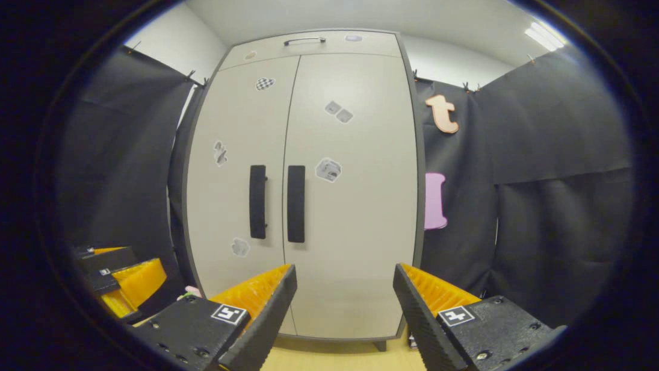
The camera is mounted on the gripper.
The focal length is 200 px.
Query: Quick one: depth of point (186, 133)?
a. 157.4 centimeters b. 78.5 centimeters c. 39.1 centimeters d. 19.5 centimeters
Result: b
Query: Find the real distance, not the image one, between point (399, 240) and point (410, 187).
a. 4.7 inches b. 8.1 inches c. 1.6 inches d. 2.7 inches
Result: a
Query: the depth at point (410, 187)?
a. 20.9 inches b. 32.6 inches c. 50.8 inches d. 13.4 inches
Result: d
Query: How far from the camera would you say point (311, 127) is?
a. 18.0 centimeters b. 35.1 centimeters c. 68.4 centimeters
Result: b
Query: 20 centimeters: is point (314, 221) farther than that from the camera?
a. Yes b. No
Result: a
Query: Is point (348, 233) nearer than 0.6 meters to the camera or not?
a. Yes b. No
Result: a
